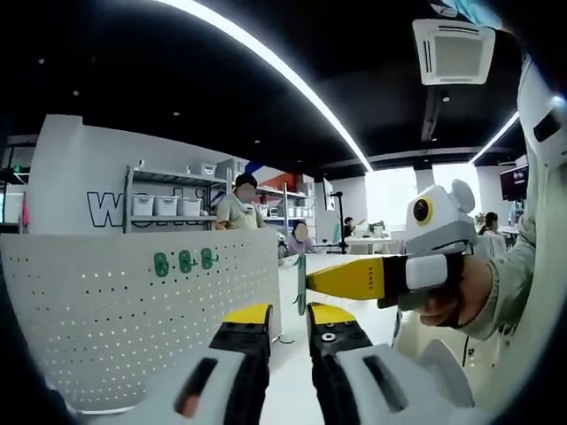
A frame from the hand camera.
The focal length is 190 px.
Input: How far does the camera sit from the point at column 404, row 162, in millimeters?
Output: 4849 millimeters
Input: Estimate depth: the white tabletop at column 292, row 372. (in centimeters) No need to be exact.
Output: 35 centimeters
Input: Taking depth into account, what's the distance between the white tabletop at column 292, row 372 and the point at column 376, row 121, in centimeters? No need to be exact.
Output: 383 centimeters
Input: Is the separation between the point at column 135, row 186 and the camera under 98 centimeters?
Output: No
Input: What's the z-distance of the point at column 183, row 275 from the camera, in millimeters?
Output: 305 millimeters
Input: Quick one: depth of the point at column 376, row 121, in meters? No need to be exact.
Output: 2.97 meters
